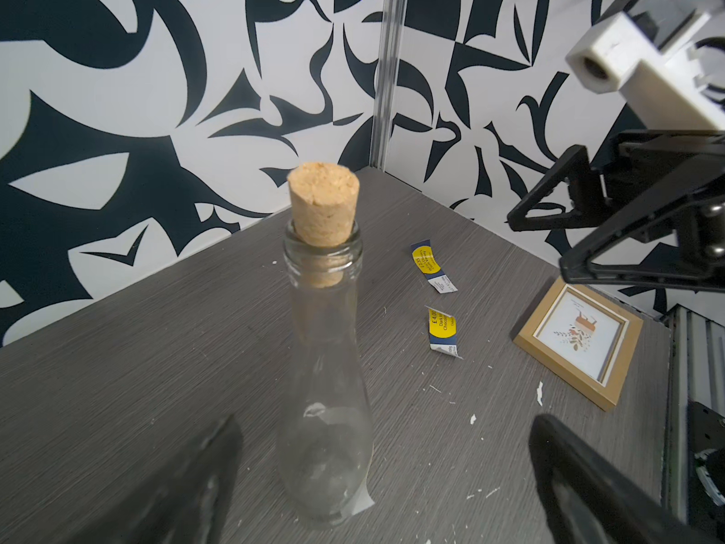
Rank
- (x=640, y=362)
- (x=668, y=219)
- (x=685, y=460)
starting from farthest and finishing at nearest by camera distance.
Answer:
1. (x=640, y=362)
2. (x=685, y=460)
3. (x=668, y=219)

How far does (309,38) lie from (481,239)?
49.4 cm

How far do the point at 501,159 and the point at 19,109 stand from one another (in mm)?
737

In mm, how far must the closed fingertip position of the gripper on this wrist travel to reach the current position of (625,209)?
166

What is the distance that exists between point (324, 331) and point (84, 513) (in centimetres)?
35.8

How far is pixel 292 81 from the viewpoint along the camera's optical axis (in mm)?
558

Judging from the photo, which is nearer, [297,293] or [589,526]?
[589,526]

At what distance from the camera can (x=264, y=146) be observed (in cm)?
57.9

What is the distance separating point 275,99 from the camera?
0.55 metres

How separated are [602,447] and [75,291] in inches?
29.39

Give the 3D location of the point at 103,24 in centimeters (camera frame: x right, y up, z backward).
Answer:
(-29.2, 26.2, -35.2)

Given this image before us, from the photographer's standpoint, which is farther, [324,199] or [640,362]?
[640,362]

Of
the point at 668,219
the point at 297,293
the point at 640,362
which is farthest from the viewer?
the point at 640,362

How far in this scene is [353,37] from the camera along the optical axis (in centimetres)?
60.7

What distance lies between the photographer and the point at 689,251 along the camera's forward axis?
14.9cm

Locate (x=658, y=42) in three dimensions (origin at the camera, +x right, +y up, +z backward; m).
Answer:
(0.160, 0.116, -0.151)

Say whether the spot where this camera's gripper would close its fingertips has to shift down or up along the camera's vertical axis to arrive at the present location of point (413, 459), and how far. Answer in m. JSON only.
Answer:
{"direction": "down", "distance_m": 0.155}

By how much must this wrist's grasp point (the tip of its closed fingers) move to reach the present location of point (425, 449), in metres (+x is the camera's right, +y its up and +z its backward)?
(0.070, -0.149, -0.267)

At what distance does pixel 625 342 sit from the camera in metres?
0.47

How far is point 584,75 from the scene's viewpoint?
17.6cm

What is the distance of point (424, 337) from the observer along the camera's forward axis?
46.8cm

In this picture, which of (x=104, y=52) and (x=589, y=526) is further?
(x=104, y=52)

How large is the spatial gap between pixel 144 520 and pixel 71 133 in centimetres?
48.1

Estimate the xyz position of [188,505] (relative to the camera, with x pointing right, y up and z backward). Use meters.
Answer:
(-0.043, -0.054, -0.081)

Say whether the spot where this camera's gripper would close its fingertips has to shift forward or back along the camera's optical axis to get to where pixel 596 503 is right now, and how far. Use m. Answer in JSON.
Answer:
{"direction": "back", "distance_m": 0.030}

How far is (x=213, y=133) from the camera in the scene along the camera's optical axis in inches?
19.69

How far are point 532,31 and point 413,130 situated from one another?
0.997 feet
